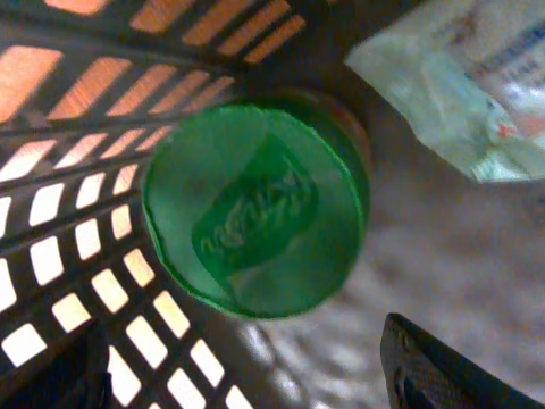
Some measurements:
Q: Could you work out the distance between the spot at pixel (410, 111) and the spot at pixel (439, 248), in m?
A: They're about 0.067 m apart.
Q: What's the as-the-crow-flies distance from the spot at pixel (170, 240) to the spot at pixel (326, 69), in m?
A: Roughly 0.103 m.
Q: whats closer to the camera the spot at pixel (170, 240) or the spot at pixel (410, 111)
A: The spot at pixel (170, 240), I think.
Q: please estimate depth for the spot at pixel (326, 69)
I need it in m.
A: Its depth is about 0.165 m.
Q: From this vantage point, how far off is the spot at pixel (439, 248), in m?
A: That's 0.178 m.
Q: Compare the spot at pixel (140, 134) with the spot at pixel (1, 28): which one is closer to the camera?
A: That would be the spot at pixel (1, 28).
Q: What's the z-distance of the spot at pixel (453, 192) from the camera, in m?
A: I'd say 0.168 m.
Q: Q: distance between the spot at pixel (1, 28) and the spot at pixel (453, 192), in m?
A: About 0.168 m.
